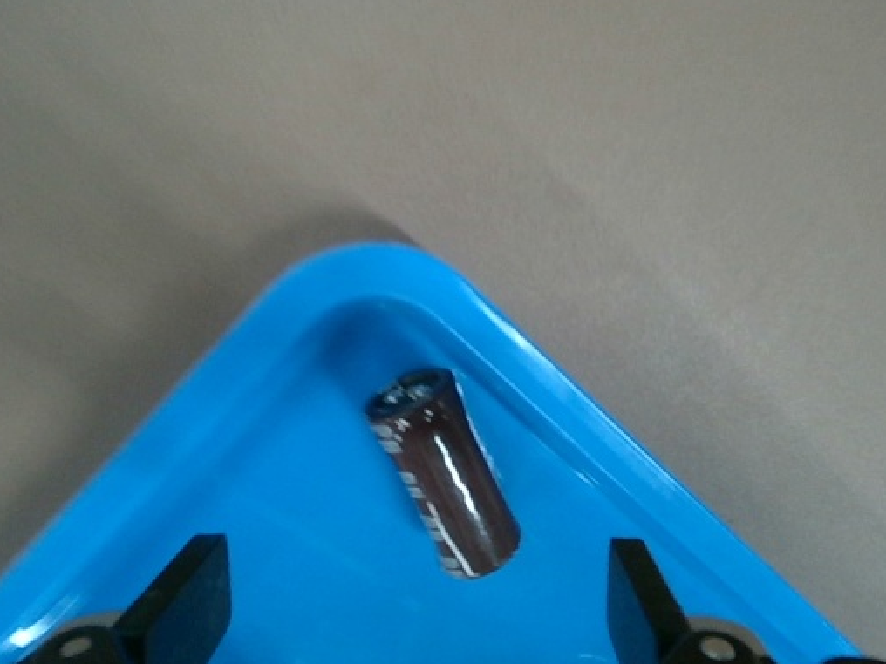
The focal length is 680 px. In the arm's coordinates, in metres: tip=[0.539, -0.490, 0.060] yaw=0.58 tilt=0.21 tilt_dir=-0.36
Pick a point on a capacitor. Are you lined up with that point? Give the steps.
Capacitor: pixel (445, 473)
Spot straight below the gripper: (409, 493)
Error right in the image ~ 0.011 m
Error up in the image ~ 0.007 m
Image right, in the arm's axes = (cos(yaw), sin(yaw)) = (cos(0.58), sin(0.58)) = (0.836, 0.548)
Image up, in the arm's axes = (-sin(yaw), cos(yaw)) = (-0.548, 0.836)
Move = error right * image right + error up * image up = 0.011 * (0.836, 0.548) + 0.007 * (-0.548, 0.836) = (0.005, 0.012) m
New position = tip + move = (0.539, -0.490) + (0.005, 0.012) = (0.544, -0.478) m
Distance to move = sqrt(0.005**2 + 0.012**2) = 0.013 m
Lined up (within 0.02 m)? 0.013 < 0.02, so yes
